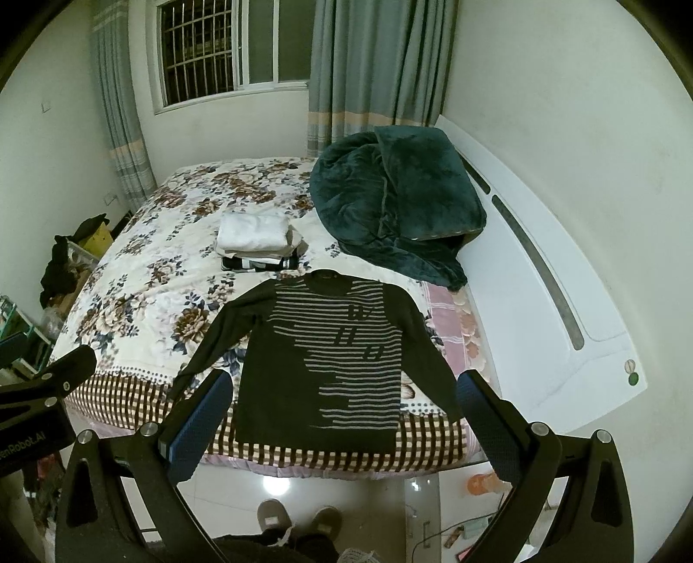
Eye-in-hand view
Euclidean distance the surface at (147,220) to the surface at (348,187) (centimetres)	110
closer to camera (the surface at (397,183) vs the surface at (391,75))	surface at (397,183)
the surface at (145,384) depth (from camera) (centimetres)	59
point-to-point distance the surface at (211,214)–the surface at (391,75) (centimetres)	133
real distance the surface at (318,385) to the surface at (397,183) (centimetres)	82
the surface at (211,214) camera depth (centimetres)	115
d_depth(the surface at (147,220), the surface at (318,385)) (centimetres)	44
